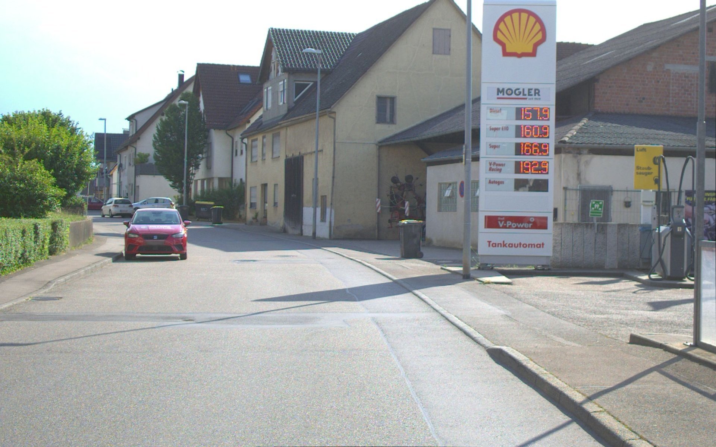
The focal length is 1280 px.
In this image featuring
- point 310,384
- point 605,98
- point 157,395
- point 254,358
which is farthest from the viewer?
point 605,98

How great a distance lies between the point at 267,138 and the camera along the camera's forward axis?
7443cm

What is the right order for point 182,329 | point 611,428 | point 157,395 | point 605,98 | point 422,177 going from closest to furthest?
1. point 611,428
2. point 157,395
3. point 182,329
4. point 605,98
5. point 422,177

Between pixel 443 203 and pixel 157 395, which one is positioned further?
pixel 443 203

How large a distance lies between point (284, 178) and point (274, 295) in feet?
156

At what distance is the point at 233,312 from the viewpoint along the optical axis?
19.0m

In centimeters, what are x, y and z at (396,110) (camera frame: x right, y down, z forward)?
(217, -569, 6724)

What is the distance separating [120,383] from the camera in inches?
441

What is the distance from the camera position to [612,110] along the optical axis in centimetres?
4522

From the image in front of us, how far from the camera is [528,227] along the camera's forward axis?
1146 inches

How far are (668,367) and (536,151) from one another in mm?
18134

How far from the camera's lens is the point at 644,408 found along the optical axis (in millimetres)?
9076

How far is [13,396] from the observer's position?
1043 centimetres

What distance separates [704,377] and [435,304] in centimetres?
988

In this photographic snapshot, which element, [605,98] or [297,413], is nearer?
[297,413]

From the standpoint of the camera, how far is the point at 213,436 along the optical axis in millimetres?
8594

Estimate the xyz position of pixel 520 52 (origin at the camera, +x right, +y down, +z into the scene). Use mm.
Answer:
(3737, -3761, 29047)

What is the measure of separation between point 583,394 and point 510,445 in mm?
1648

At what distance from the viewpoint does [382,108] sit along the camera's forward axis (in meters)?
56.4

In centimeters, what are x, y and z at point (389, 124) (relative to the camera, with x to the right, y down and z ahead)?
(152, -416, 5656)

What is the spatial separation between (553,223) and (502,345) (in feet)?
50.1

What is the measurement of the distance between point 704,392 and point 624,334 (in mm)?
5422

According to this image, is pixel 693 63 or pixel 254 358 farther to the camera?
pixel 693 63
